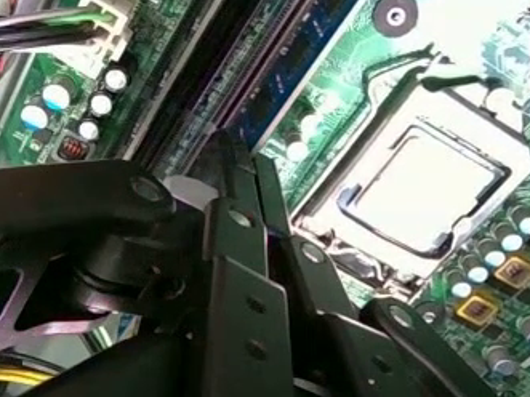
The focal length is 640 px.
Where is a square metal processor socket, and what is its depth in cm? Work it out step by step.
Position in the image: (433, 167)
Opposite edges: (357, 249), (492, 97)
Apparent span = √((492 − 357)² + (249 − 97)²) = 203 px
Actual span ≈ 6.0 cm
Depth = focal length × actual span / apparent span = 640 × 6.0 / 203 = 18.9 cm
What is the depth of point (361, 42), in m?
0.173
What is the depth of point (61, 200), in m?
0.100
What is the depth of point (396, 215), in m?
0.195
